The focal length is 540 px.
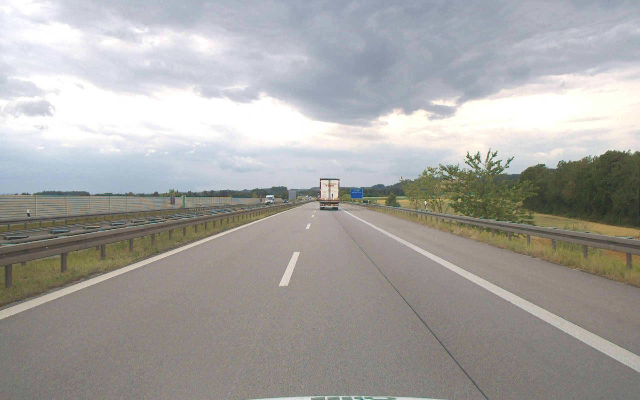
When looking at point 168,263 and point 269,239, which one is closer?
point 168,263

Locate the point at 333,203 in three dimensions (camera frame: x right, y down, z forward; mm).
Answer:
(1087, 841, 69878)

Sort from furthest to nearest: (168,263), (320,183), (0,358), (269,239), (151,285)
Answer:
(320,183)
(269,239)
(168,263)
(151,285)
(0,358)

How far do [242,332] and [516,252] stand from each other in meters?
11.7

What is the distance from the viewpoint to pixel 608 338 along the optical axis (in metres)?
6.01

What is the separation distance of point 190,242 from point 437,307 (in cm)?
1270

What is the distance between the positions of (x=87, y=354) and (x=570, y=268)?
34.1 feet

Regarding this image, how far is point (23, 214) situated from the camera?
37.7 m

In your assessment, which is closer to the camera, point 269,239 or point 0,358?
point 0,358

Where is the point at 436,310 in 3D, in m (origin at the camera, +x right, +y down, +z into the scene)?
(1.56, 1.52, 7.55)

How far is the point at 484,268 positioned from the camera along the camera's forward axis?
12.1 m

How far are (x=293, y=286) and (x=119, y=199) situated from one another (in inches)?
2052

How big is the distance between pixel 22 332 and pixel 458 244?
14.4 metres

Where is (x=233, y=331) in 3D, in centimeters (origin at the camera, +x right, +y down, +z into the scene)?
(-105, 147, 616)

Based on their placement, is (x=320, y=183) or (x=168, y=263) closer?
(x=168, y=263)

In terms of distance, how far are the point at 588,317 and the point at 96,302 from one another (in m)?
6.85

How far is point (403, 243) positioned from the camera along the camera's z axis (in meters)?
18.4

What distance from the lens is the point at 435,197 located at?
54.7m

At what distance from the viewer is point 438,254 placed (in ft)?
49.1

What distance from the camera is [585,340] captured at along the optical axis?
5.96 meters

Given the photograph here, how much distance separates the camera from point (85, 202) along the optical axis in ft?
158

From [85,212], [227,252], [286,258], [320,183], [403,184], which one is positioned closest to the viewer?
[286,258]

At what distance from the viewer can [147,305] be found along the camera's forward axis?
7.58 m
